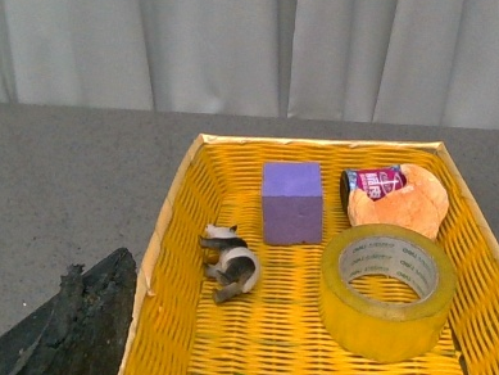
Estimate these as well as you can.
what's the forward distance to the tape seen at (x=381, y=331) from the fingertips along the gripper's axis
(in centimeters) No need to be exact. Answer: 19cm
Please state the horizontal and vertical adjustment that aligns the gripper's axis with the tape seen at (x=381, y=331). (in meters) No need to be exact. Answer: Right 0.05m; down 0.22m
